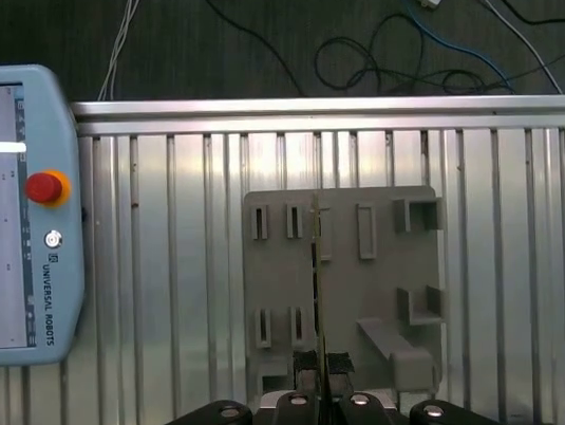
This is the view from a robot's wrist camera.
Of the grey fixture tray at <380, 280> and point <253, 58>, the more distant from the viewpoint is point <253, 58>.
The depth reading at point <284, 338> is forty-four centimetres.
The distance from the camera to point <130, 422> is forty-five centimetres.
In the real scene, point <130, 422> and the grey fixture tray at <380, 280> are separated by thirty-one centimetres, point to point.
